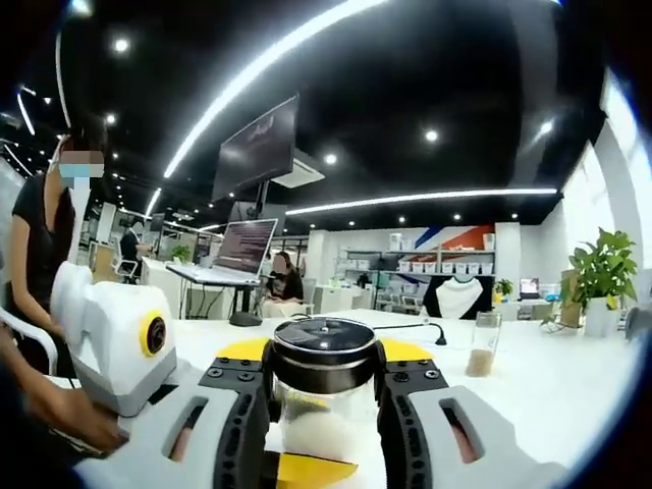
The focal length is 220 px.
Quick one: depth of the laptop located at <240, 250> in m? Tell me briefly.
It's roughly 0.83 m from the lens.
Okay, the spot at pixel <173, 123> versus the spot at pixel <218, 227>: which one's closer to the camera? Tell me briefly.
I'd say the spot at pixel <173, 123>.
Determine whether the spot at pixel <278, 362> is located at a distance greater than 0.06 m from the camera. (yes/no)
yes
